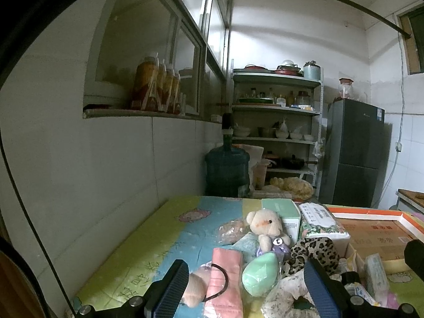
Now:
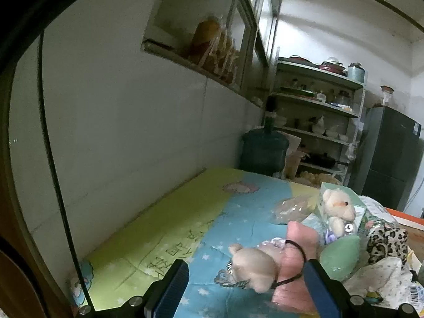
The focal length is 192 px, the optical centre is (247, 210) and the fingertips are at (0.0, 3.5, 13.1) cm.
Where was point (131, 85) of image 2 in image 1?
[82, 152]
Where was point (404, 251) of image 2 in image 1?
[331, 257]
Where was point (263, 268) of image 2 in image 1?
[192, 289]
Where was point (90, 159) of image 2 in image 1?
[63, 221]
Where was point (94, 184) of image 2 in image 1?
[70, 239]
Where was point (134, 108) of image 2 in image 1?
[89, 169]
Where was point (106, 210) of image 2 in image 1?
[84, 256]
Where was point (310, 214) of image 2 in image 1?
[246, 234]
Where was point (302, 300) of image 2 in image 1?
[227, 311]
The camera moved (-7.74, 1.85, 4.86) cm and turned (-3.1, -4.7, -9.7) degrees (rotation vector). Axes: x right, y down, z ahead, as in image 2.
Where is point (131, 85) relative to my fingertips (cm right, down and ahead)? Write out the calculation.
In image 1: (82, 152)
Lens distortion: too large to triangulate
Estimated depth ≈ 18.4 cm
Right of the camera ≈ -15.7 cm
Down from the camera ≈ -17.0 cm
From the fingertips = (right, down, depth) - fingertips = (-15.7, -17.0, 18.4) - (0.0, 3.5, 13.1) = (-15.7, -20.5, 5.3) cm
Between the fingers? no
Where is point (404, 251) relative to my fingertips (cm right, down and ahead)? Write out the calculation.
In image 1: (331, 257)
Lens distortion: too large to triangulate
Estimated depth ≈ 17.7 cm
Right of the camera ≈ 19.8 cm
Down from the camera ≈ 5.0 cm
From the fingertips = (right, down, depth) - fingertips = (19.8, 5.0, 17.7) - (0.0, 3.5, 13.1) = (19.8, 1.5, 4.6) cm
Between the fingers? no
